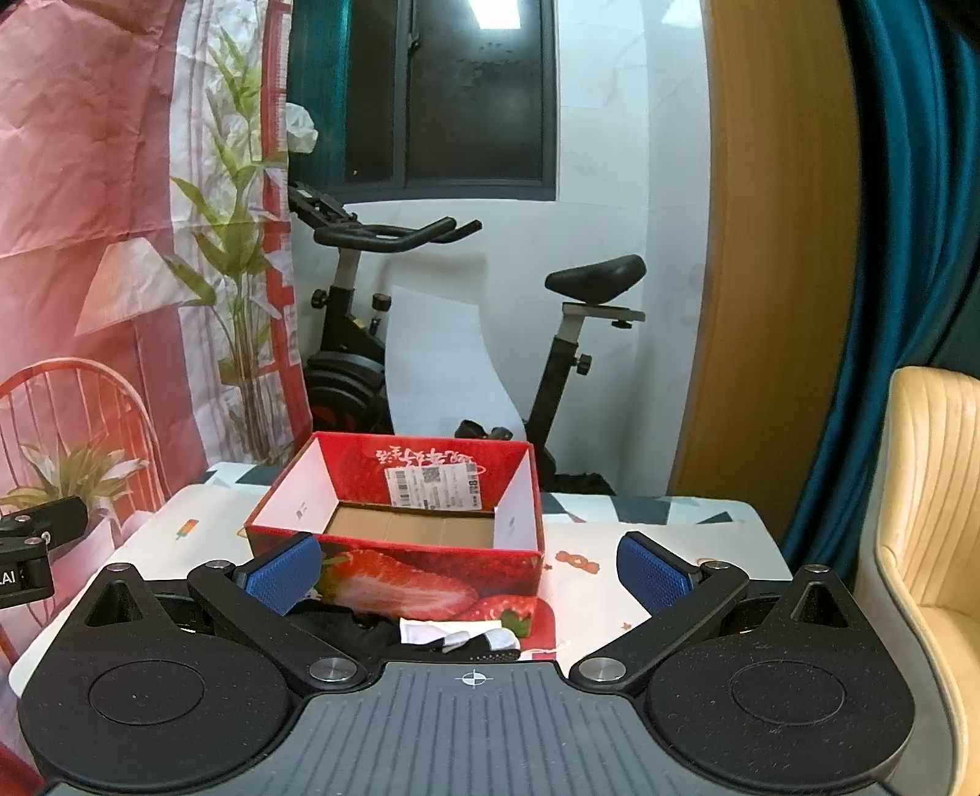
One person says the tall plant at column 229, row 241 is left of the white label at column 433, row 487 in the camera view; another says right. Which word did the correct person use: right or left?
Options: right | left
left
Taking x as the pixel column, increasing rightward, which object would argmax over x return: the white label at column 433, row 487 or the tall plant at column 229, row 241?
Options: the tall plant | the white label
the white label
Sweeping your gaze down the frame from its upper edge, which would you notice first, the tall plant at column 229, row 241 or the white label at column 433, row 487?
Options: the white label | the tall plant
the tall plant
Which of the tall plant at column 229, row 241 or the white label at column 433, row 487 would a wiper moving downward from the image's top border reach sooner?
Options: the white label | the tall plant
the tall plant
